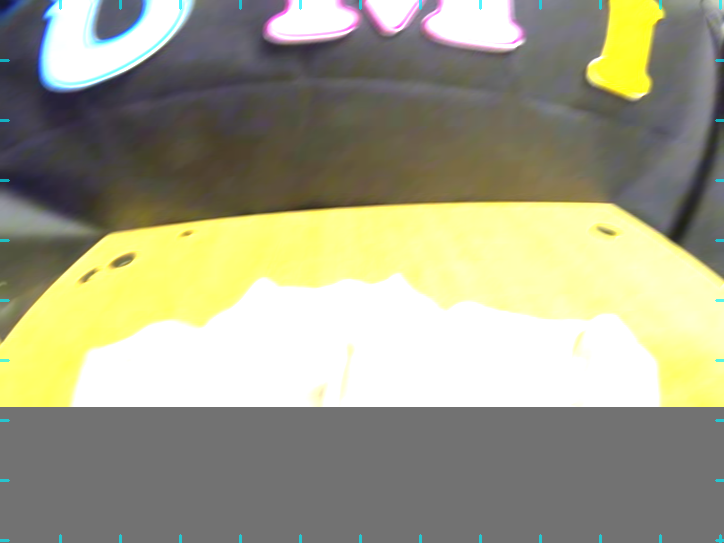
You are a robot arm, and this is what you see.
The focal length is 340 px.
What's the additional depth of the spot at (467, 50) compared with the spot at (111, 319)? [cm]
11.4 centimeters
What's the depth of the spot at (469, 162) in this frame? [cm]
53.9 centimeters
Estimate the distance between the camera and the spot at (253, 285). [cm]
35.1 centimeters
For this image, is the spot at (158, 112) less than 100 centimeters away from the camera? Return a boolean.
true
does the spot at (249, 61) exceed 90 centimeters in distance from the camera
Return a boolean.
false
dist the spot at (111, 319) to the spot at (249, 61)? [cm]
42.2 centimeters
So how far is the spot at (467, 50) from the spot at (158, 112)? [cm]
46.2 centimeters
